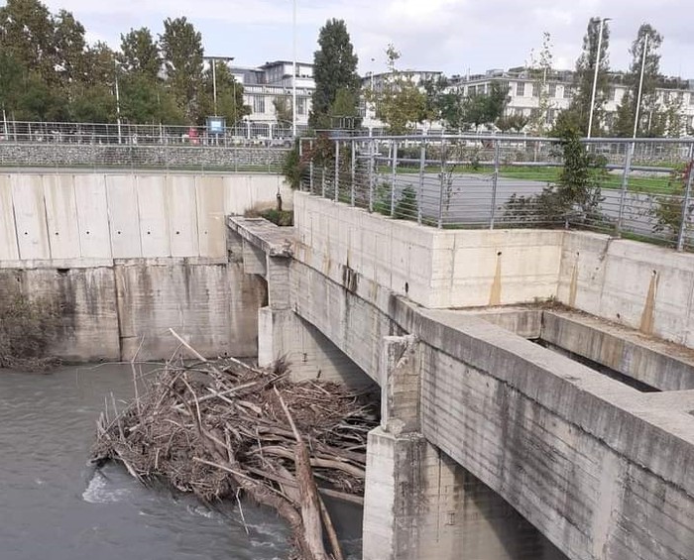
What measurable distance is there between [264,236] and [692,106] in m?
75.9

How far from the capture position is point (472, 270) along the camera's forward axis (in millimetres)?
9617

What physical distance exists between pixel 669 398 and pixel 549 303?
4119 millimetres

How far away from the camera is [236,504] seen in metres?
13.2

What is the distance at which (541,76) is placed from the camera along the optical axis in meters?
31.1

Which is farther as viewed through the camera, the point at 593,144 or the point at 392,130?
the point at 392,130

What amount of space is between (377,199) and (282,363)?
5.64 meters

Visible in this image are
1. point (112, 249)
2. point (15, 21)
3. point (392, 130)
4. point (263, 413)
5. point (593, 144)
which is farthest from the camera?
point (15, 21)

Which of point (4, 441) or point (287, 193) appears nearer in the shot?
point (4, 441)

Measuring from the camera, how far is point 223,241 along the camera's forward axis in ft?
78.1

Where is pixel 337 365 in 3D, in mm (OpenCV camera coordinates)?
(-262, 2372, 17358)

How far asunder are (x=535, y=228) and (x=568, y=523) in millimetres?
5244

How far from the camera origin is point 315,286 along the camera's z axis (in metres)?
15.3

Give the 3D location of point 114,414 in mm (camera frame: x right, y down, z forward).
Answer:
(-6679, 3873, 17919)

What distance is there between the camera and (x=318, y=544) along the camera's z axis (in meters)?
10.6

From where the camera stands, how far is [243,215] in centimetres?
2378

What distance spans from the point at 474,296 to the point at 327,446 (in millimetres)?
5697

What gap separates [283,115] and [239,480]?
5763 cm

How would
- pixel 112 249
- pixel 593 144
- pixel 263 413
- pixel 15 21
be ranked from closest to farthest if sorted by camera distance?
pixel 593 144
pixel 263 413
pixel 112 249
pixel 15 21

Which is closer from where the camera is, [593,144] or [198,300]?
[593,144]

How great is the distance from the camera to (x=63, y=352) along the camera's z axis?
73.4ft

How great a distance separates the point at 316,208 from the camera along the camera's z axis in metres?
14.9

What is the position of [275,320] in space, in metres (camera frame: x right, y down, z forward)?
(-1.97, 1.12, 17.14)
